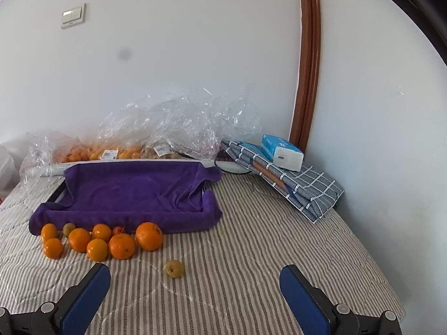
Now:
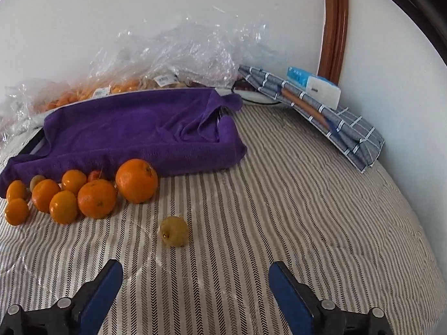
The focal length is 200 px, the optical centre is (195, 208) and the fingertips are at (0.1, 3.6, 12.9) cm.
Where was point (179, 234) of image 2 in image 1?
[178, 269]
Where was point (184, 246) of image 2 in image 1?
[180, 277]
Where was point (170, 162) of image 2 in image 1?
[170, 224]
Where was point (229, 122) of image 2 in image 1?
[211, 195]
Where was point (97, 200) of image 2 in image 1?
[124, 248]
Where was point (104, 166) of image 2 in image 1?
[125, 224]
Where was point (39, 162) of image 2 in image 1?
[71, 213]
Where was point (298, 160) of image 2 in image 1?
[260, 219]
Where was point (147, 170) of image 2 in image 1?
[157, 230]
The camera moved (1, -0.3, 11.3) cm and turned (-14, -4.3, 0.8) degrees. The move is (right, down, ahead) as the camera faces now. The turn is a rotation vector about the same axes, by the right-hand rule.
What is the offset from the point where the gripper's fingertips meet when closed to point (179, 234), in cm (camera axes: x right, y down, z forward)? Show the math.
In image 1: (178, 269)
Lens distortion: too large to triangulate
Depth by eye: about 15.7 cm
Right of the camera = (x - centre x) * depth / focal length = (179 - 195) * 15.7 / 200 = -1.3 cm
Down from the camera = (y - centre y) * depth / focal length = (234 - 208) * 15.7 / 200 = 2.0 cm
Offset = (right, down, depth) - fingertips = (-1.3, 2.0, 15.7) - (0.1, 3.6, 12.9) = (-1.4, -1.6, 2.8) cm
Would the fingertips close on that exact spot? no
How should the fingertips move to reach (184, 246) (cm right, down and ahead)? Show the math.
In image 1: (180, 277)
Lens distortion: too large to triangulate
Depth by eye: about 16.5 cm
Right of the camera = (x - centre x) * depth / focal length = (184 - 195) * 16.5 / 200 = -0.9 cm
Down from the camera = (y - centre y) * depth / focal length = (246 - 208) * 16.5 / 200 = 3.1 cm
Offset = (right, down, depth) - fingertips = (-0.9, 3.1, 16.5) - (0.1, 3.6, 12.9) = (-1.0, -0.5, 3.6) cm
Would the fingertips close on that exact spot? no
